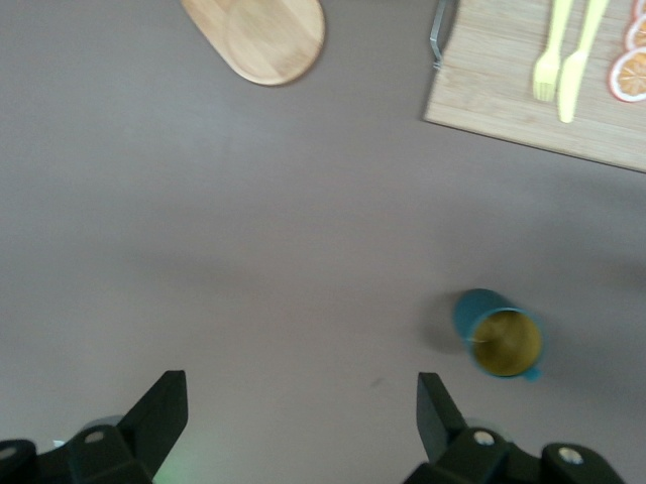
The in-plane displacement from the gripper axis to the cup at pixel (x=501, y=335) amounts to 231 mm to the right and 79 mm down.
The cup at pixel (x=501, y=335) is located 406 mm from the end effector's fingertips.
